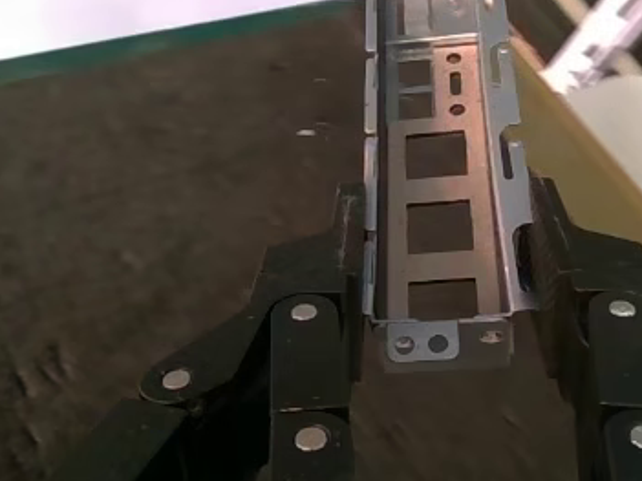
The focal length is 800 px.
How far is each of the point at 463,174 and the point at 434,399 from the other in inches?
4.00

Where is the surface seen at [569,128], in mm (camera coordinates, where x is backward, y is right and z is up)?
(-331, 107, 48)

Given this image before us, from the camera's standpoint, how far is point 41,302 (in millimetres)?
234

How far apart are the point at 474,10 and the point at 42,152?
0.480 feet

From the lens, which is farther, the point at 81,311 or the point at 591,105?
the point at 591,105

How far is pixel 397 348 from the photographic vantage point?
150 millimetres

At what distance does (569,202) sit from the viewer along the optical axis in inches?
12.16

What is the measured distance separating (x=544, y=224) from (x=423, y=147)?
4.0cm

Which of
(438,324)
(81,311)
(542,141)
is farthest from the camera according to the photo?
(542,141)

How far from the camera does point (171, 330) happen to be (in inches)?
9.46

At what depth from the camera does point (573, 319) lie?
4.88 inches

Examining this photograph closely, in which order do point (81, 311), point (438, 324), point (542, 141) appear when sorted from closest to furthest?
point (438, 324), point (81, 311), point (542, 141)

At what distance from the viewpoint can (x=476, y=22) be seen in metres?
0.192

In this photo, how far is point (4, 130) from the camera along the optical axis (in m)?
0.263

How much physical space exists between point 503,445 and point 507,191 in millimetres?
116

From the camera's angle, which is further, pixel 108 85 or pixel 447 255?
pixel 108 85

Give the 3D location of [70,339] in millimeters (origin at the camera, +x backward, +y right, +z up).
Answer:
(-230, -69, -27)

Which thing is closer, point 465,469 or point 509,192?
point 509,192

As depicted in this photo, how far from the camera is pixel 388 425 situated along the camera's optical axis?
0.242 metres

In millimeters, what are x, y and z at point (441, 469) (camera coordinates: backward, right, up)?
(-239, 37, -68)

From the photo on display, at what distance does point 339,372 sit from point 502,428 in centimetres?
16.0

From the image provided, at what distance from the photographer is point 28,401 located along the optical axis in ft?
0.714

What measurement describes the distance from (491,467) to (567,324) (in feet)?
0.428
